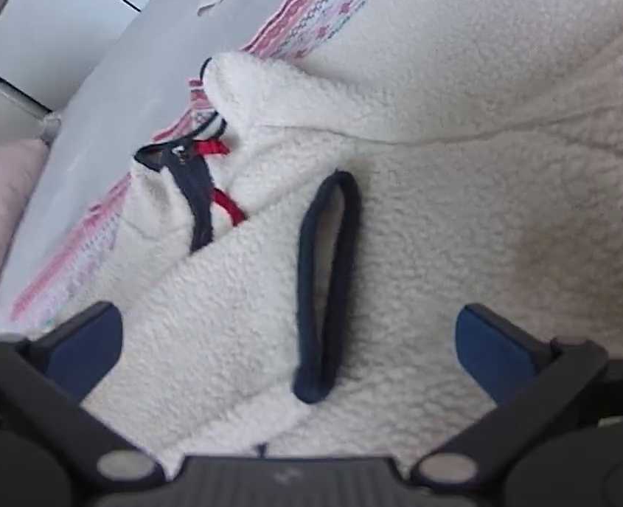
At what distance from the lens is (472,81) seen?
0.235m

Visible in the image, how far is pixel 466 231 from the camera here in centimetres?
19.7

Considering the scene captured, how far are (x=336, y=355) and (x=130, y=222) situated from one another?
317 millimetres

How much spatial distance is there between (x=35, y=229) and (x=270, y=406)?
0.940 metres

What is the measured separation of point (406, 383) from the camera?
0.190 meters

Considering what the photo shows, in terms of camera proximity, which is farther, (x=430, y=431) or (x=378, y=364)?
(x=378, y=364)

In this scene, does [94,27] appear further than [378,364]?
Yes

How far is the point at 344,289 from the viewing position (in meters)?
0.228

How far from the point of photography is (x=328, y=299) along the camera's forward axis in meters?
0.227

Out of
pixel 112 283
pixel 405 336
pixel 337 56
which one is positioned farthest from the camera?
pixel 112 283

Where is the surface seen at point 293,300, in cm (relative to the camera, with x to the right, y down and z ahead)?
(-0.9, 2.3, 26.6)

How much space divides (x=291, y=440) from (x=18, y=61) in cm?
248.4

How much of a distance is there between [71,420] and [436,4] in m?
0.279

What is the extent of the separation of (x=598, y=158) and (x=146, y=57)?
0.928 m

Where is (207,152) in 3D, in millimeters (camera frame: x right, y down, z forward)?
(-82, -79, 420)

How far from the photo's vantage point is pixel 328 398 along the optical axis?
0.214 metres

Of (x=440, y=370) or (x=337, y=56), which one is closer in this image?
(x=440, y=370)

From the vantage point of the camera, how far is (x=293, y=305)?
0.263 m

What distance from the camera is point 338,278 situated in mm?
229

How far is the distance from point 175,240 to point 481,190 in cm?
26.9

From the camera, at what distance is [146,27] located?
112.5 cm

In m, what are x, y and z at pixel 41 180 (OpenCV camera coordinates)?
(-0.675, -0.169, 1.248)

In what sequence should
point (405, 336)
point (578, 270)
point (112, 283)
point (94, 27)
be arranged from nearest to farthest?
point (578, 270)
point (405, 336)
point (112, 283)
point (94, 27)
